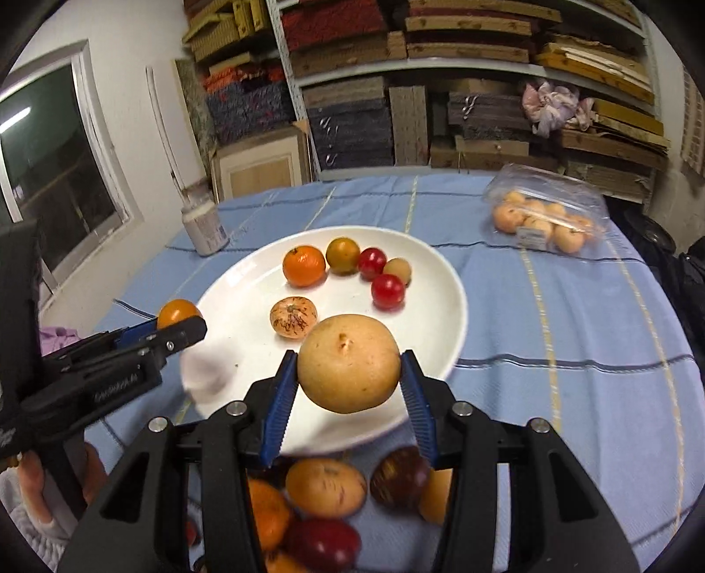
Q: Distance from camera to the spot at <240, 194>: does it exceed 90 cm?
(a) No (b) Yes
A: b
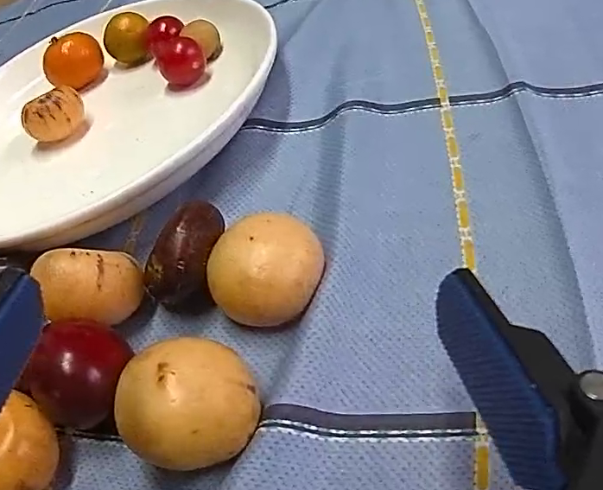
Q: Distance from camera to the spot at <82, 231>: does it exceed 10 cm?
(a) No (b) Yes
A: b
